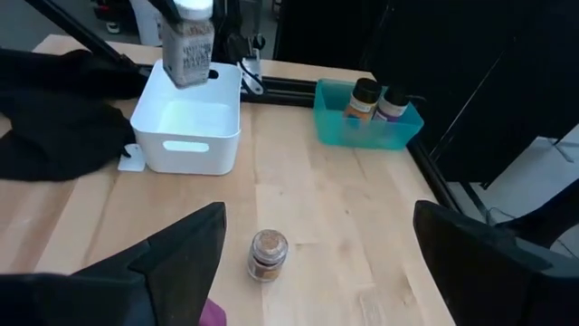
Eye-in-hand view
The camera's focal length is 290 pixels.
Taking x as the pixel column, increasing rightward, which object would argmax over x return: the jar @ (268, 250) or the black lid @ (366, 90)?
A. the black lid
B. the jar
A
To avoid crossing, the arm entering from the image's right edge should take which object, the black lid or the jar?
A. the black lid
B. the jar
A
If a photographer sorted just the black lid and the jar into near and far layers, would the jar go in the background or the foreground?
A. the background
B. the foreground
B
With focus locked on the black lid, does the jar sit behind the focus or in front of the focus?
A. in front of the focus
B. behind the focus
A
